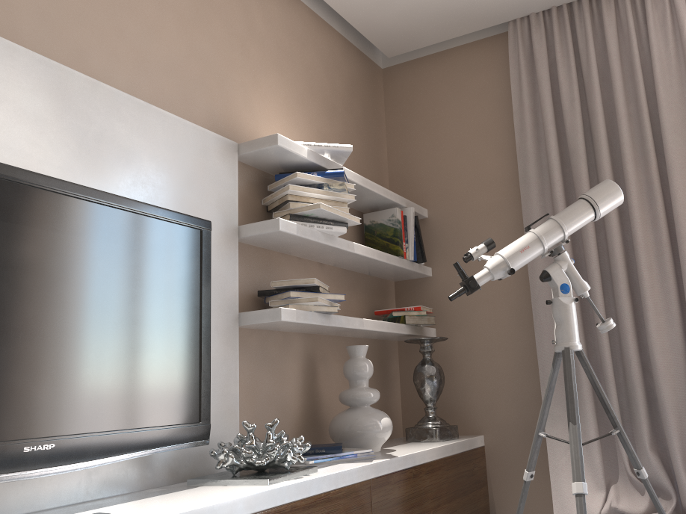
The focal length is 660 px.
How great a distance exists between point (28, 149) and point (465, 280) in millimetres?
1427

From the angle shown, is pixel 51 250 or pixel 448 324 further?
pixel 448 324

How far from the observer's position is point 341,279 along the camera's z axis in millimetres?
3160

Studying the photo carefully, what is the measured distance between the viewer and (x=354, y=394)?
2679 millimetres

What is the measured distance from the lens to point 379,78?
3.84m

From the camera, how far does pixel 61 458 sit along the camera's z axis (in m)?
1.62

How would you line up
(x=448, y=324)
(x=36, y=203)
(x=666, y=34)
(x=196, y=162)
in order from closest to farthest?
(x=36, y=203)
(x=196, y=162)
(x=666, y=34)
(x=448, y=324)

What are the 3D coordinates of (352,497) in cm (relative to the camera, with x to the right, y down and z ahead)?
(3, 78, 216)

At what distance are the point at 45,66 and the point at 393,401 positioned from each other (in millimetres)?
2269

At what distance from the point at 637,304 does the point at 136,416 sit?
2139mm

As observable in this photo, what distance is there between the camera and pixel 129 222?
1.89 meters

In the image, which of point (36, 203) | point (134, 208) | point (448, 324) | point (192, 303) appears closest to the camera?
point (36, 203)

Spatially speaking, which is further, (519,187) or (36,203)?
(519,187)

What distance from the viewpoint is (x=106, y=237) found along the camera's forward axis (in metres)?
1.82

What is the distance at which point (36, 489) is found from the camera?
1712 millimetres

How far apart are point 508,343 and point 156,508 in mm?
2053

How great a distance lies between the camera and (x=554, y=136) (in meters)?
3.12

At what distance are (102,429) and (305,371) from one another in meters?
1.17

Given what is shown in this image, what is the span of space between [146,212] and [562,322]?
4.86ft

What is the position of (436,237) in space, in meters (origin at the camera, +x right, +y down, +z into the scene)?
(0.51, -0.10, 3.53)

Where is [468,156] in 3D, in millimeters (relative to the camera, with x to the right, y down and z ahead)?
(681, -543, 3498)

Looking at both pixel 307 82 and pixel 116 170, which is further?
pixel 307 82

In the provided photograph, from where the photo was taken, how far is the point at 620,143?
2927 millimetres
